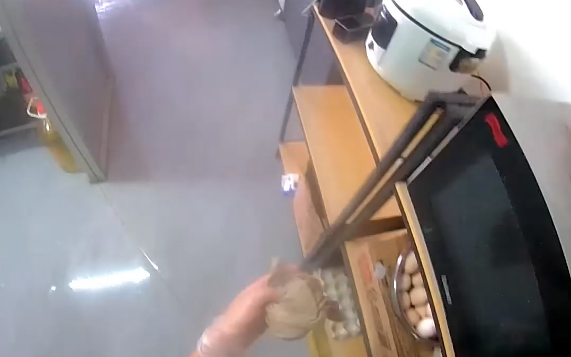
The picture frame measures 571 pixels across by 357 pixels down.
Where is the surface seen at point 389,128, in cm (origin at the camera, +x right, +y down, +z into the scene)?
(20.8, -10.2, 62.6)

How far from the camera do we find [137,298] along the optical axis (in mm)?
1134

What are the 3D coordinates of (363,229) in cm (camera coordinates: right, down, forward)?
(19.4, 12.6, 79.3)

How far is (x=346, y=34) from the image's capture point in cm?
74.9

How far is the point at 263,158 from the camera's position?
1.489m

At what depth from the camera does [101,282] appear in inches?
45.44

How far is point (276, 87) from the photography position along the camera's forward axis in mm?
1813

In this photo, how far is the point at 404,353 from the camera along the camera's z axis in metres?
0.671

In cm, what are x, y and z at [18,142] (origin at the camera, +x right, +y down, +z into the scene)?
(-169.1, -26.3, 155.2)

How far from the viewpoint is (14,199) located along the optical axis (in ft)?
4.383

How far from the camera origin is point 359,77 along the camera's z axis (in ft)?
2.292

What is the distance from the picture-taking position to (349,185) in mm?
946
